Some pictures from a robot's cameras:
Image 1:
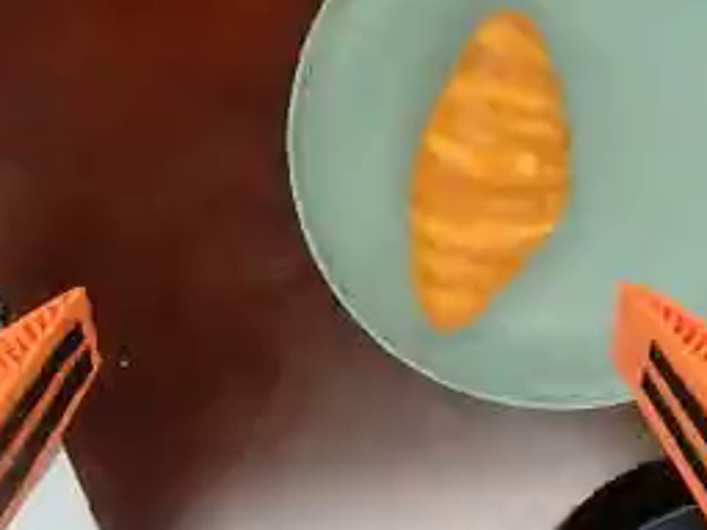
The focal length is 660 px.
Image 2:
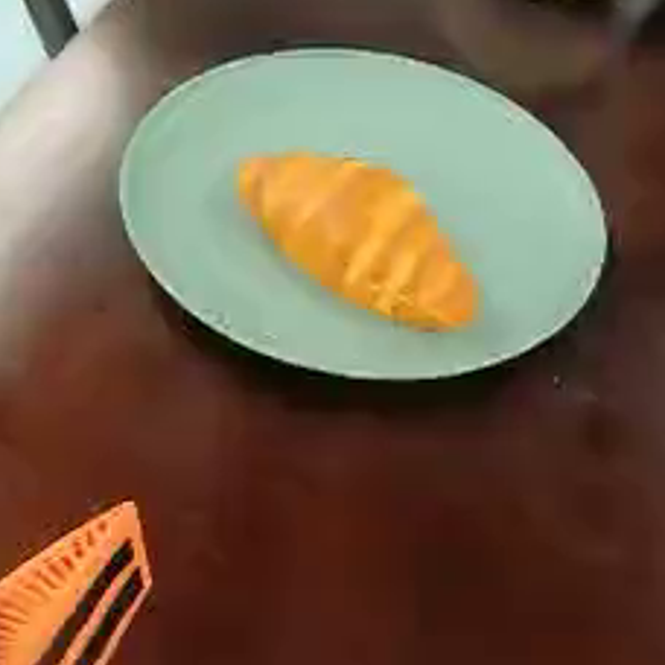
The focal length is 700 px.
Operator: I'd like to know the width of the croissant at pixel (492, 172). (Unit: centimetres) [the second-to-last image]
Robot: approximately 6.4 cm
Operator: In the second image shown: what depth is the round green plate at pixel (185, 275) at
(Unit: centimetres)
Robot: approximately 32.5 cm
